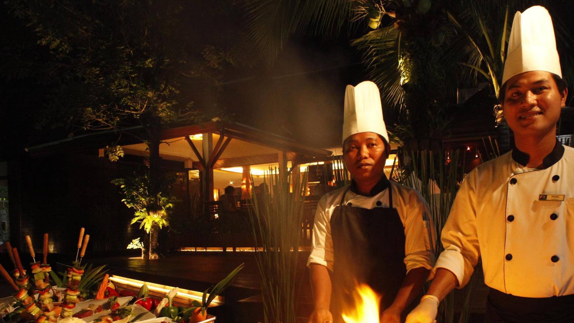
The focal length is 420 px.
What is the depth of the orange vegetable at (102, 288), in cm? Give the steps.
Edge pixels: (106, 274), (99, 299)
Physical span ≈ 19.6 cm
Span in pixels = sqrt((106 - 99)^2 + (299 - 274)^2) = 26 px
Distance from the camera = focal length * physical span / span in pixels = 420 * 19.6 / 26 = 316.6 cm
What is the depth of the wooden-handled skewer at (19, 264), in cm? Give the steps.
Edge pixels: (14, 247), (23, 276)
Physical span ≈ 20.3 cm
Span in pixels = sqrt((23 - 14)^2 + (276 - 247)^2) = 30 px
Distance from the camera = focal length * physical span / span in pixels = 420 * 20.3 / 30 = 284.2 cm
